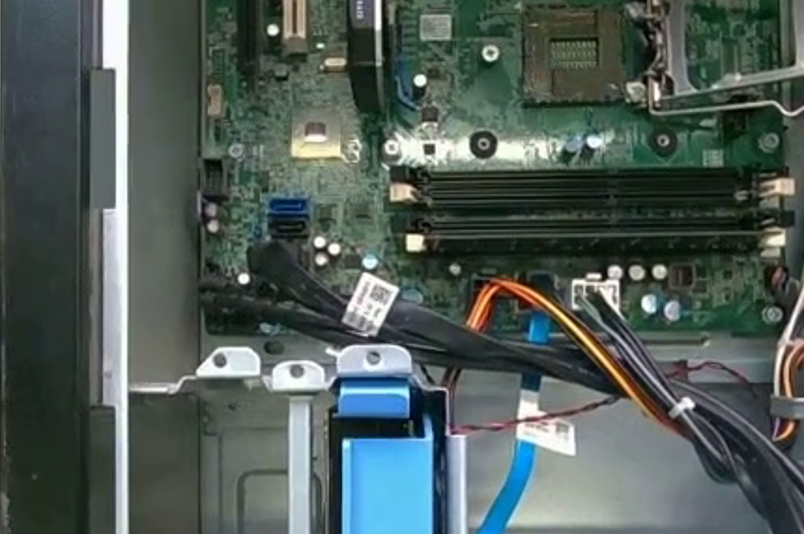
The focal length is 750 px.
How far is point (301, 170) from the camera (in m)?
0.315
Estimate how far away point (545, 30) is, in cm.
31.1
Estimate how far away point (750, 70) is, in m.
0.304
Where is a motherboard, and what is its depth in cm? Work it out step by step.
Pixel: (438, 114)
Opposite edges: (205, 113), (785, 121)
Size in pixels = sqrt((785 - 205)**2 + (121 - 113)**2) = 580 px
Physical size ~ 24.1 cm
Depth = focal length * physical size / size in pixels = 750 * 24.1 / 580 = 31.2 cm
